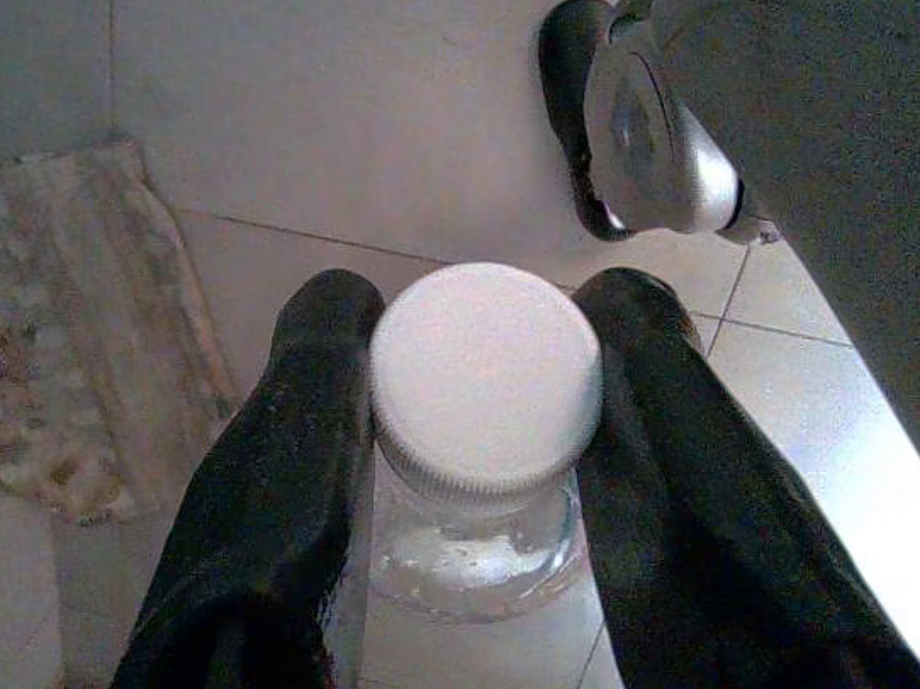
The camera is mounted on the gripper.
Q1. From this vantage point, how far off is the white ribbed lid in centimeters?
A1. 8.1 cm

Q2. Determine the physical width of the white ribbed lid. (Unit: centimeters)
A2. 2.6 cm

